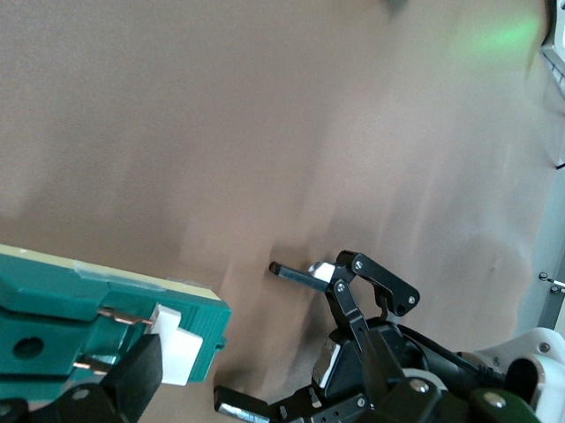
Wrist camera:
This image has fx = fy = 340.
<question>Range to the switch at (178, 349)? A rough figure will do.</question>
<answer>160 millimeters or so.</answer>
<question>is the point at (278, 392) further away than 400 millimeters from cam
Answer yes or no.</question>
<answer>no</answer>
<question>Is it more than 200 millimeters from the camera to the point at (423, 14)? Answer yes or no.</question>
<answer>yes</answer>
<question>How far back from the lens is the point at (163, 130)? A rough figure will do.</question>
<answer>Maybe 179 millimeters.</answer>
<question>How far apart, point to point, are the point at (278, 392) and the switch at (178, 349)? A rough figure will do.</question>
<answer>I get 140 millimeters.</answer>
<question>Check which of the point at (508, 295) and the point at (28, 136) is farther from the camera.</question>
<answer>The point at (508, 295) sits farther back.</answer>
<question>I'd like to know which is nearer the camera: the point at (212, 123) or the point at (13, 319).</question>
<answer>The point at (13, 319) is closer to the camera.</answer>
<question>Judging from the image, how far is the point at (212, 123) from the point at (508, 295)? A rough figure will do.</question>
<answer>About 542 millimeters apart.</answer>
